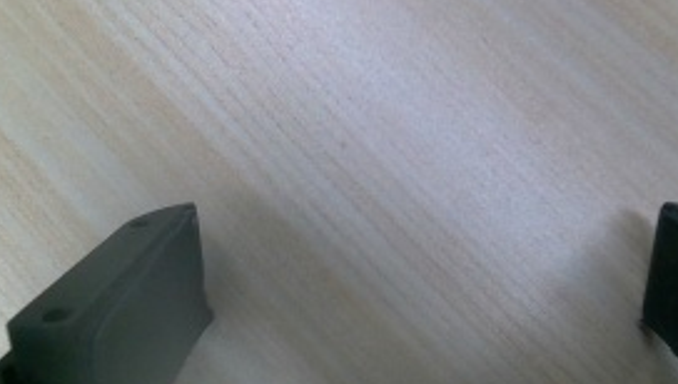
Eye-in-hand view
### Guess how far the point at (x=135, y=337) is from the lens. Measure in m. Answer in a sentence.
The distance from the camera to the point at (x=135, y=337) is 0.070 m.

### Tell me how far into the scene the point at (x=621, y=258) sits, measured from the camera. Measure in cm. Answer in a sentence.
Seen from the camera, the point at (x=621, y=258) lies at a depth of 10.0 cm.

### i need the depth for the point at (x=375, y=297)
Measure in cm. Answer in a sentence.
The distance from the camera to the point at (x=375, y=297) is 10.3 cm.

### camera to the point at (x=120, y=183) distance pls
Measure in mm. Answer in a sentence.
Measured from the camera, the point at (x=120, y=183) is 110 mm away.

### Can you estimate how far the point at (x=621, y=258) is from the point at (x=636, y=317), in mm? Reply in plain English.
Straight-line distance, the point at (x=636, y=317) to the point at (x=621, y=258): 12 mm.

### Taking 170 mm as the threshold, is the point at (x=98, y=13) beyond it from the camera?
No.

